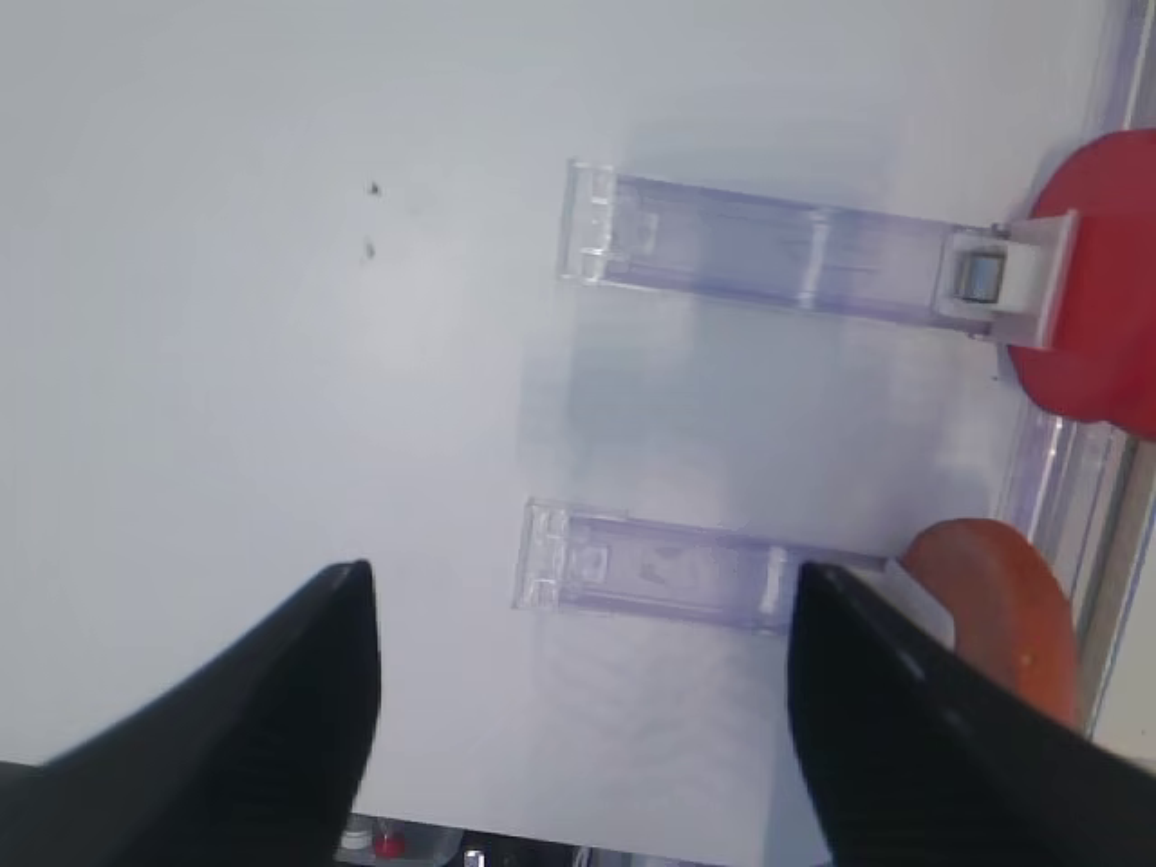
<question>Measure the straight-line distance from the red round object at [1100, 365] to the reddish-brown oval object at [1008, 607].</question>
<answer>It's about 2.7 inches.</answer>
